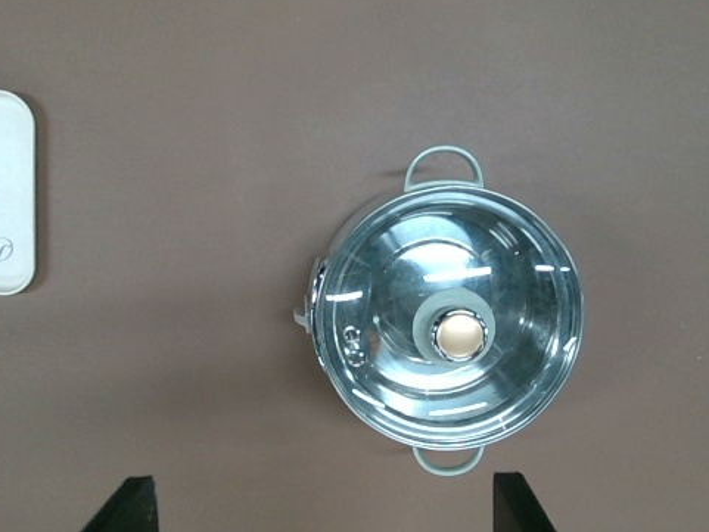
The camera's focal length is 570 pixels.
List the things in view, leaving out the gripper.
lidded pot, white rounded object, brown surface
Given the point at column 395, row 478 and the point at column 361, row 223, return the one farther from the camera.
Looking at the point at column 395, row 478 and the point at column 361, row 223, the one further back is the point at column 395, row 478.
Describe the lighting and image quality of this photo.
The photo is fairly clear and evenly lit, with bright reflections on shiny surfaces and slight graininess.
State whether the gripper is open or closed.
open
